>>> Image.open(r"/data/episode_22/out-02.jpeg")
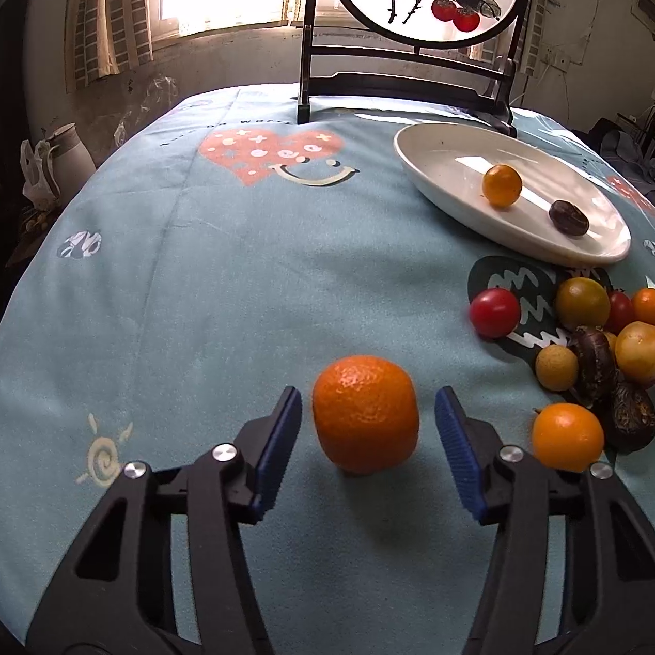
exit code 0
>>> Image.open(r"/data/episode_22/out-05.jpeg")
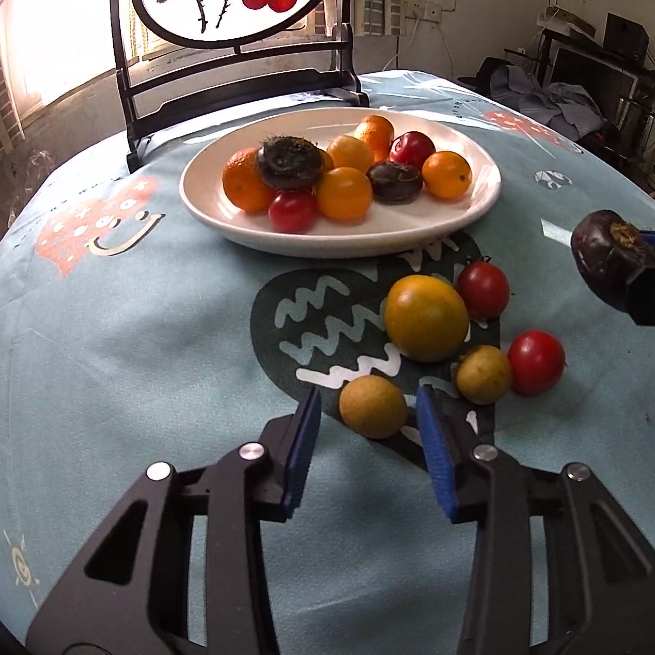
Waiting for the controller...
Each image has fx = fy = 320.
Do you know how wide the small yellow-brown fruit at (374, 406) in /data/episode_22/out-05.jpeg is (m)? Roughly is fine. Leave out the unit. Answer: 0.03
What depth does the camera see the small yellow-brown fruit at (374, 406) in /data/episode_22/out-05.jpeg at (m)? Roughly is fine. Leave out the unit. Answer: 0.12
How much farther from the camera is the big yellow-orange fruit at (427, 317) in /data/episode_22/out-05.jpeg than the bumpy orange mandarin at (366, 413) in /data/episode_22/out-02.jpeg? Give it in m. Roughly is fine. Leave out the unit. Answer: 0.03
